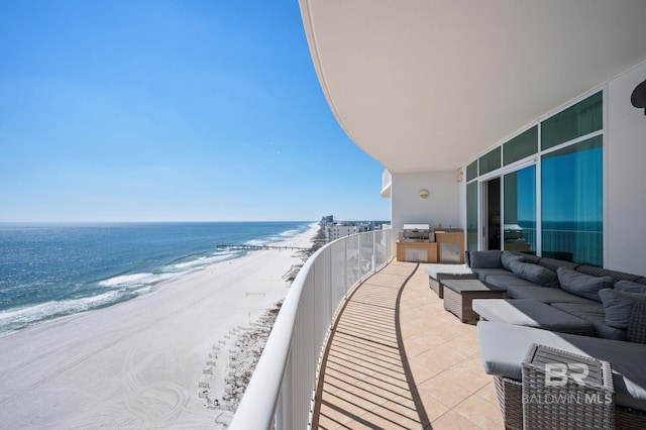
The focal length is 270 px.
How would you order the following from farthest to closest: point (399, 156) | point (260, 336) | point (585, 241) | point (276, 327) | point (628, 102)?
point (260, 336) → point (399, 156) → point (585, 241) → point (628, 102) → point (276, 327)

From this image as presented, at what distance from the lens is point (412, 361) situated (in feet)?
7.13

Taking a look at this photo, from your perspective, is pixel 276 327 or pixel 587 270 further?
pixel 587 270

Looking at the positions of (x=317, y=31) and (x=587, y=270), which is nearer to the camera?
(x=317, y=31)

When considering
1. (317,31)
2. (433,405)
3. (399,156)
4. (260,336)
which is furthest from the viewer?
(260,336)

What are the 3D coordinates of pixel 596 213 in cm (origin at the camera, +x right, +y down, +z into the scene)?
(304, -2, 296)

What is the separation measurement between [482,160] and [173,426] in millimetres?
8586

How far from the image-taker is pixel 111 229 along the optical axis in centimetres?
7712

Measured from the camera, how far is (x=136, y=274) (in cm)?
2270

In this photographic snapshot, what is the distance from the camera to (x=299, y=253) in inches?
1293

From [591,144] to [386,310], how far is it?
3.02 m

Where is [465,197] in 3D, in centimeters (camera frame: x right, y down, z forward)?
(376, -47, 700)

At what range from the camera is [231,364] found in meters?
7.48

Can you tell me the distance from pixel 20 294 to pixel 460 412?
91.5 feet

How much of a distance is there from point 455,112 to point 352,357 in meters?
3.32

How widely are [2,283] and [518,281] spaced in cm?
3439

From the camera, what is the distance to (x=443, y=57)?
2.33m

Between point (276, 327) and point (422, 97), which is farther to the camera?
point (422, 97)

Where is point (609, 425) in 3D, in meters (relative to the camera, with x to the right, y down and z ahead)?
(1.27, 0.93, 1.18)

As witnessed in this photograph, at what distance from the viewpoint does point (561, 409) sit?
4.09 ft

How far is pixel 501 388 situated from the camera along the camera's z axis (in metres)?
1.50

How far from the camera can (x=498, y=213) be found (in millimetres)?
5609

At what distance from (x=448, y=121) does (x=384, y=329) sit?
122 inches
